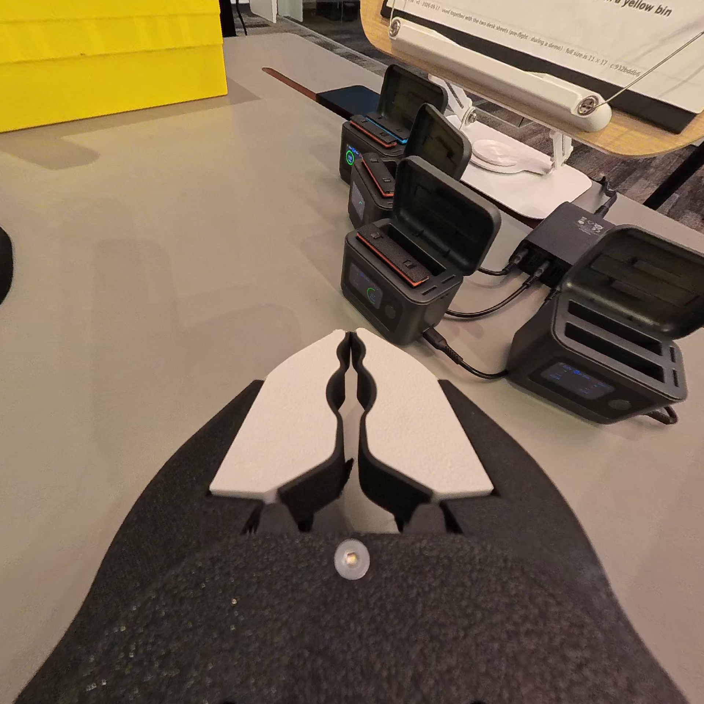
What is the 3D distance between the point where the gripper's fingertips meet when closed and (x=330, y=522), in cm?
9.6

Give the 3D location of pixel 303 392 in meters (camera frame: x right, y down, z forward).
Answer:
(-0.015, 0.012, 0.090)

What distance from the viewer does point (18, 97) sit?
291mm

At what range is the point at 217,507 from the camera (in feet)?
0.200

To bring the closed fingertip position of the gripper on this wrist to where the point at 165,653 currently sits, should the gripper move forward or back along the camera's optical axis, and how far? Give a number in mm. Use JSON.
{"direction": "back", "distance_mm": 104}

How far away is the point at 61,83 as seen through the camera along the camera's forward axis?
30.3 centimetres

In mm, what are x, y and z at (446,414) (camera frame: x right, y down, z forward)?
(26, 17, 83)

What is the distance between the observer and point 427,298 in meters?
0.173

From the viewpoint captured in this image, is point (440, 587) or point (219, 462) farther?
point (219, 462)

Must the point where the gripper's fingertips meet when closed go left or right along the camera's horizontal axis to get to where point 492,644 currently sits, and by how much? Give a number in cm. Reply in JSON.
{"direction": "right", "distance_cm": 1.9}

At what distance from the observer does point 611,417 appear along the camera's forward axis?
18.3cm

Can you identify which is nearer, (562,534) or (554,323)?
(562,534)

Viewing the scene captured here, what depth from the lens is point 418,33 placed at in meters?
0.262

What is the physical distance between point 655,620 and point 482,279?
0.752 feet

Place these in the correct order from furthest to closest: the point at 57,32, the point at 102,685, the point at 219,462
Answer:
1. the point at 57,32
2. the point at 219,462
3. the point at 102,685

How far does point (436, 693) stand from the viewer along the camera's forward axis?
0.037m

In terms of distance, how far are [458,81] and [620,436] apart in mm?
325

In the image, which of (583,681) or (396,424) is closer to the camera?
(583,681)

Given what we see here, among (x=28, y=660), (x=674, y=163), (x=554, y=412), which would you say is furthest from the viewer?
(x=674, y=163)

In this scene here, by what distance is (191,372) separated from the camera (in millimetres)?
185

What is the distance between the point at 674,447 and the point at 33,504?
36.6 centimetres

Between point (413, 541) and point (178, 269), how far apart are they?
25.0cm

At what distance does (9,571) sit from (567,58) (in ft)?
1.484

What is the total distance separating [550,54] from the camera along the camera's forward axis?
8.95 inches

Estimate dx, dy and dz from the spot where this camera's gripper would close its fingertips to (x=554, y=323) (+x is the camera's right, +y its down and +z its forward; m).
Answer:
(0.115, -0.008, 0.024)

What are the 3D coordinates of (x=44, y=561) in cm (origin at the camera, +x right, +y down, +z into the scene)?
(-13.6, 9.2, 13.0)

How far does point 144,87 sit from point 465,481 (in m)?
0.518
